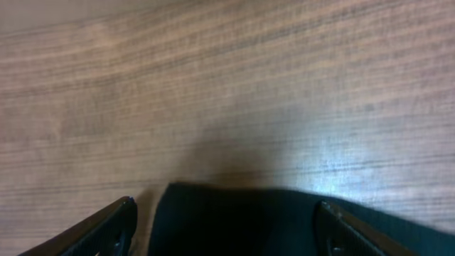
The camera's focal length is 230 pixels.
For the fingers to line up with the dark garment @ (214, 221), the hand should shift 0.6 cm to the left.
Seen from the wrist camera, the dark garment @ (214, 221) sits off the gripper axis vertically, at 1.3 cm down.
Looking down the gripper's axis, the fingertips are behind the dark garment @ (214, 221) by 0.6 cm.
